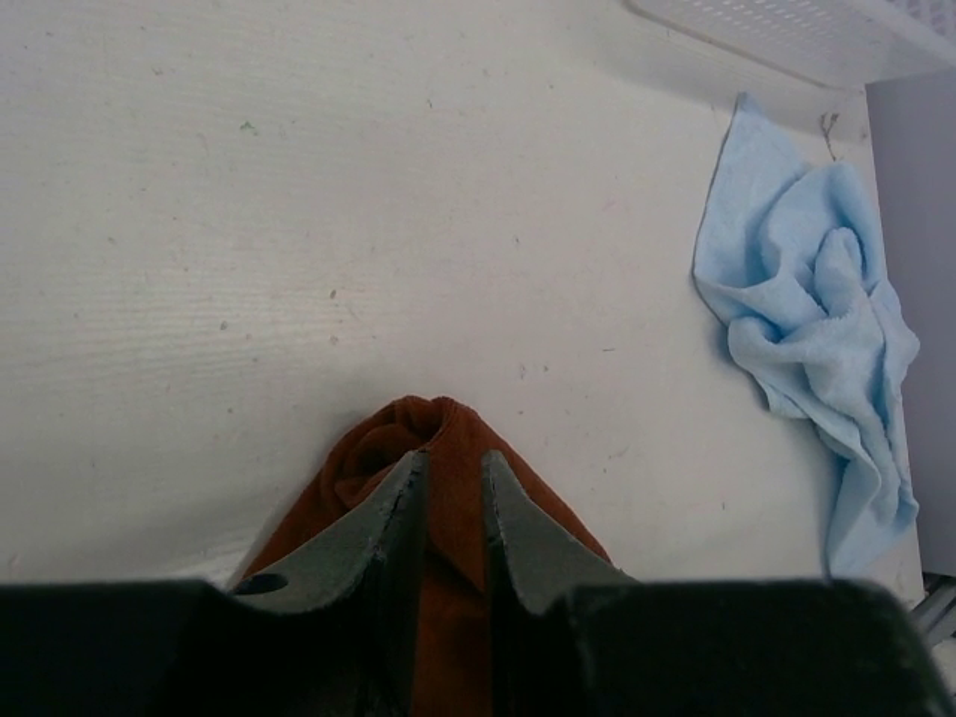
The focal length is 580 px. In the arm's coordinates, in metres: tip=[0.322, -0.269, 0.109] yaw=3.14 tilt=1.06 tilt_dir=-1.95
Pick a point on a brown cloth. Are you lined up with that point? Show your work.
Brown cloth: pixel (453, 660)
Going straight down, the gripper lands at: (328, 447)
Gap right in the picture ≈ 0.052 m
Gap up in the picture ≈ -0.088 m
Picture right, in the arm's axes = (cos(yaw), sin(yaw)) = (cos(3.14), sin(3.14)) = (-1.000, 0.002)
Picture up, in the arm's axes = (-sin(yaw), cos(yaw)) = (-0.002, -1.000)
Move = gap right × picture right + gap up × picture up = 0.052 × (-1.000, 0.002) + (-0.088) × (-0.002, -1.000) = (-0.052, 0.088) m
New position = tip + move = (0.322, -0.269) + (-0.052, 0.088) = (0.270, -0.181) m
Distance to move = √((-0.052)² + 0.088²) = 0.102 m
Lined up (within 0.02 m)? 0.102 ≥ 0.02, so no
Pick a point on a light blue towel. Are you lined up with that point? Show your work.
Light blue towel: pixel (787, 260)
Going straight down, the gripper lands at: (328, 447)
Gap right in the picture ≈ 0.277 m
Gap up in the picture ≈ 0.111 m
Picture right, in the arm's axes = (cos(yaw), sin(yaw)) = (cos(3.14), sin(3.14)) = (-1.000, 0.002)
Picture up, in the arm's axes = (-sin(yaw), cos(yaw)) = (-0.002, -1.000)
Move = gap right × picture right + gap up × picture up = 0.277 × (-1.000, 0.002) + 0.111 × (-0.002, -1.000) = (-0.277, -0.110) m
New position = tip + move = (0.322, -0.269) + (-0.277, -0.110) = (0.045, -0.379) m
Distance to move = √((-0.277)² + (-0.110)²) = 0.298 m
Lined up (within 0.02 m)? 0.298 ≥ 0.02, so no
